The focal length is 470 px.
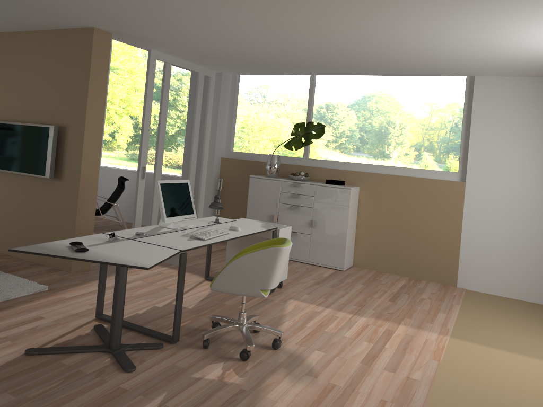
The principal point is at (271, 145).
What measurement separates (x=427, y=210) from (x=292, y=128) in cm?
226

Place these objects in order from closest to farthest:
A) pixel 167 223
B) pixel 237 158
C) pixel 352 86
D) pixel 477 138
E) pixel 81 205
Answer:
pixel 167 223 → pixel 81 205 → pixel 477 138 → pixel 352 86 → pixel 237 158

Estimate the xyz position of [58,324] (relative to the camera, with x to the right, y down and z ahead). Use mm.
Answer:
(-1643, 1376, 3601)

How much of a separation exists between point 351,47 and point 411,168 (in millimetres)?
2137

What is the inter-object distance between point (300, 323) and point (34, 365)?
2100 mm

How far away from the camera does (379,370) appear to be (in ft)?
10.8

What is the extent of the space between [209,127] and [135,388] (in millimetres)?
4835

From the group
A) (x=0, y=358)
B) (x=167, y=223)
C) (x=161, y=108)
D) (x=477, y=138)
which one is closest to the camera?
(x=0, y=358)

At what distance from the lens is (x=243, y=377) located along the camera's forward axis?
3027 mm

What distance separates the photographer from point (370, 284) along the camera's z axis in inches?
218

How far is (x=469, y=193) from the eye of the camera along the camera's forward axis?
5767 mm

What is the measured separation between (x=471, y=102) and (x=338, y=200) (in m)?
2.09

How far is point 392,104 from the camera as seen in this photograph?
20.9 ft

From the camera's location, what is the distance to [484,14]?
11.3 feet

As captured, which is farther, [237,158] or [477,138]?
[237,158]

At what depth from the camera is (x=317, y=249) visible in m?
6.23

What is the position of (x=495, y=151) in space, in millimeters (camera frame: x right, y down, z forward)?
(2716, 73, 5658)

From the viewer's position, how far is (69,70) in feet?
16.8

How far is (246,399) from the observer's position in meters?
2.76

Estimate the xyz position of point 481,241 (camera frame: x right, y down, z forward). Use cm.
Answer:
(256, 117, 568)

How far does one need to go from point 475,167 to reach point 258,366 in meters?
3.86

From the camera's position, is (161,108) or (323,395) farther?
(161,108)
